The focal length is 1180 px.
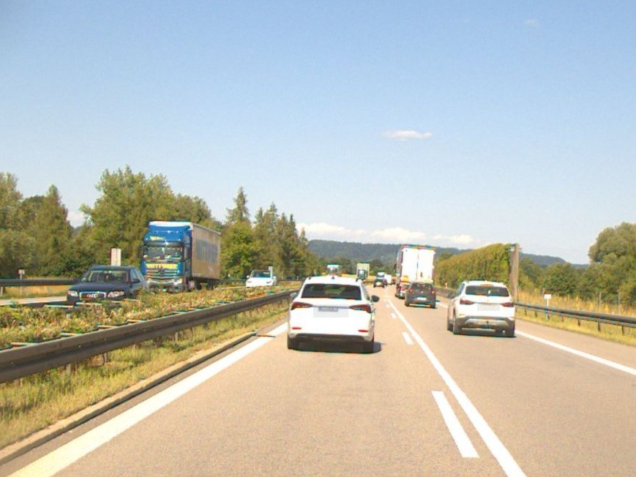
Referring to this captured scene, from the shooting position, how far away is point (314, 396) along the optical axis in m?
14.8

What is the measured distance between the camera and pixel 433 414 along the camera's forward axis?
1305 cm

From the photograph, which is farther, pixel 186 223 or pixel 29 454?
pixel 186 223

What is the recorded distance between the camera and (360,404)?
13881 millimetres

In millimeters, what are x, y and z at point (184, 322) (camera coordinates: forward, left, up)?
(21600, 2420, -1462)

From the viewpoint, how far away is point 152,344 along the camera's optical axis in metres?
21.1

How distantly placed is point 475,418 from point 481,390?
3.34 metres

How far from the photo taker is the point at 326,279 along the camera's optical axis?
21752 millimetres

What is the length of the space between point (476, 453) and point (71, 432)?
3780 mm

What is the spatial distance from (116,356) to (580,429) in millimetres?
7890

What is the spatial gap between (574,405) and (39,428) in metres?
6.73

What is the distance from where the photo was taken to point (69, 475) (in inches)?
350

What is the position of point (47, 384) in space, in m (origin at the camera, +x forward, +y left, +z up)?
(13.17, 2.98, -1.54)

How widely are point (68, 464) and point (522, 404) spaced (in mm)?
6615

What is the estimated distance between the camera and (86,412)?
12072 mm

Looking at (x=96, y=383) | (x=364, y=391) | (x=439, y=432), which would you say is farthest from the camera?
(x=364, y=391)

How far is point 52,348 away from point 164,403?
1575 mm

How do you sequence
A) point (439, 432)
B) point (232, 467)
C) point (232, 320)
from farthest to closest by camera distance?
point (232, 320) > point (439, 432) > point (232, 467)

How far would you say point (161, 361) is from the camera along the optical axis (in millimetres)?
17888

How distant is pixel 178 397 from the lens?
47.2 feet

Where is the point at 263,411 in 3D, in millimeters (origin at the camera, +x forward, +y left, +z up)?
(13112, 602, -1833)

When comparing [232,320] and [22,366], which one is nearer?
[22,366]

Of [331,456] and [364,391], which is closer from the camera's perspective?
[331,456]
